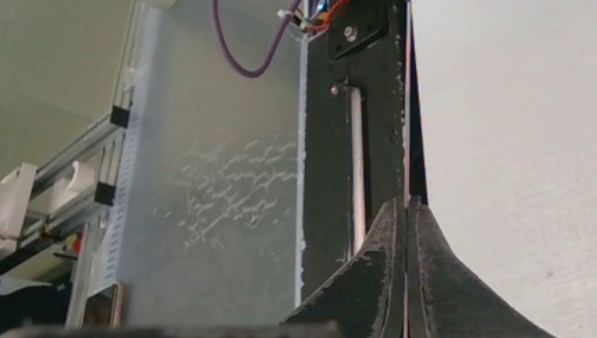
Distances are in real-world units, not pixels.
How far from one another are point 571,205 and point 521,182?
41 millimetres

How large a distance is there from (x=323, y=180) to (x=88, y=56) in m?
1.413

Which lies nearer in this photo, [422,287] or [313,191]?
[422,287]

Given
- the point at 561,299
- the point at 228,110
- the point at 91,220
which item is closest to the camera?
the point at 561,299

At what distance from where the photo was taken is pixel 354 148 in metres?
0.519

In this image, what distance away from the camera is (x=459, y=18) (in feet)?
1.561

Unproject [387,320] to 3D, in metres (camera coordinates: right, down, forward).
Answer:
(0.012, 0.020, 0.080)

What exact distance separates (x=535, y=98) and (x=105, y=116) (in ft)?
2.293

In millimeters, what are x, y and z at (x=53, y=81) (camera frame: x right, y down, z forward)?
(-654, -242, 1777)

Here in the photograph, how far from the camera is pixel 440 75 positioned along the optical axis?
1.552 feet

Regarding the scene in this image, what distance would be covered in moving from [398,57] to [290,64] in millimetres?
162

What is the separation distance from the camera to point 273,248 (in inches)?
22.07

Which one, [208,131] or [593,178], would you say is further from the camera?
[208,131]

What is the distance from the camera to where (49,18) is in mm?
1716

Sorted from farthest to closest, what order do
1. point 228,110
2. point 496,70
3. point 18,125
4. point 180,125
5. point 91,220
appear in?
point 18,125
point 91,220
point 180,125
point 228,110
point 496,70

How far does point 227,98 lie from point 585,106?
17.73 inches

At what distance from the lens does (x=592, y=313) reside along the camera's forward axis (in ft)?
1.044

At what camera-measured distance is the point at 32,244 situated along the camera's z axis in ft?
3.270

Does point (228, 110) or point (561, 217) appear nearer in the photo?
point (561, 217)

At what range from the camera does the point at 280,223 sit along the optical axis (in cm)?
56.4

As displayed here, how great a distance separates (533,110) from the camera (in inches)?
15.38

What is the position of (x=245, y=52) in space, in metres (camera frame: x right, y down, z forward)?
(-0.059, -0.139, 0.731)

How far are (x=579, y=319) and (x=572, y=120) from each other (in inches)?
4.99
